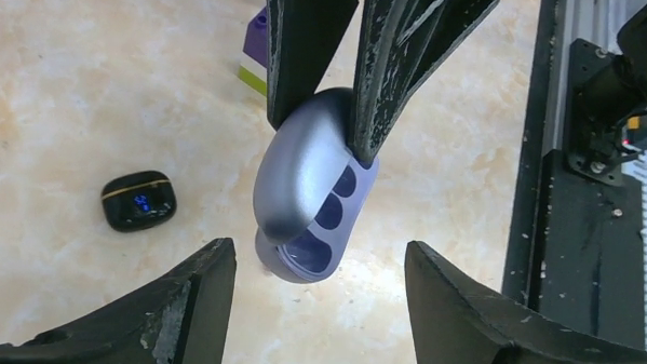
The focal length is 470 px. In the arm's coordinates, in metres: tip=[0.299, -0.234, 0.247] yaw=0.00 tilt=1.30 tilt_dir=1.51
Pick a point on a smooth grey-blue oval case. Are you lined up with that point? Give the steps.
Smooth grey-blue oval case: at (313, 183)
Going straight down, the gripper lands at: (316, 253)
Gap right in the image ≈ -0.005 m
Gap up in the image ≈ 0.015 m
Image right, in the arm's axes = (cos(yaw), sin(yaw)) = (cos(0.00), sin(0.00)) = (1.000, 0.000)
Image up, in the arm's axes = (-sin(yaw), cos(yaw)) = (0.000, 1.000)
Move = gap right × image right + gap up × image up = -0.005 × (1.000, 0.000) + 0.015 × (0.000, 1.000) = (-0.005, 0.015) m
Target = tip + move = (0.299, -0.234) + (-0.005, 0.015) = (0.294, -0.219) m
Distance to move = √((-0.005)² + 0.015²) = 0.016 m
Lined up (within 0.02 m)? 0.016 < 0.02, so yes
